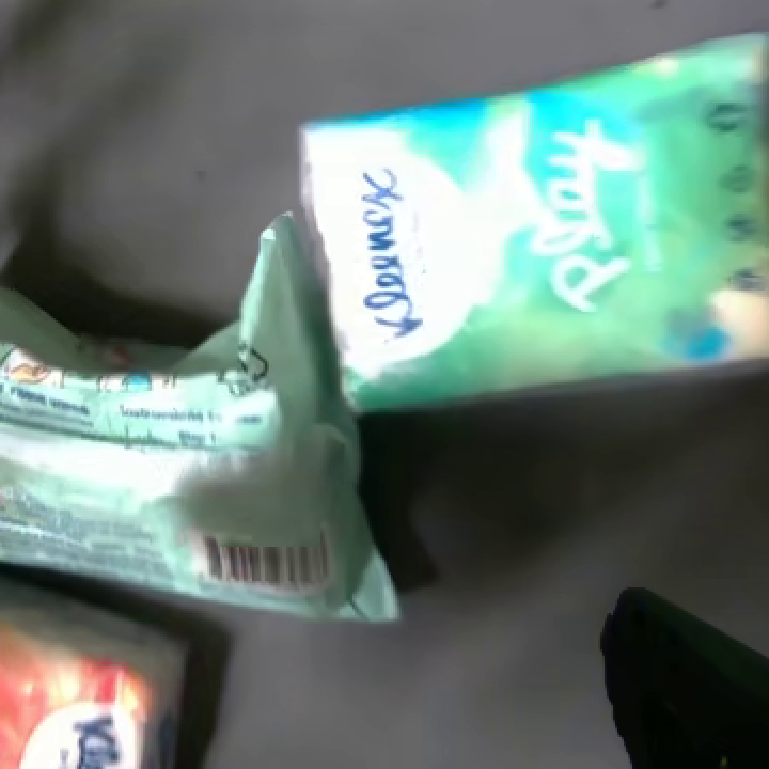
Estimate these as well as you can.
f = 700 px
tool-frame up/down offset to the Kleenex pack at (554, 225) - 4 centimeters up
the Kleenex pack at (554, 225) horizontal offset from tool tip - 5 centimeters to the right
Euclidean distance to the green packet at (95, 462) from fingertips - 5 centimeters
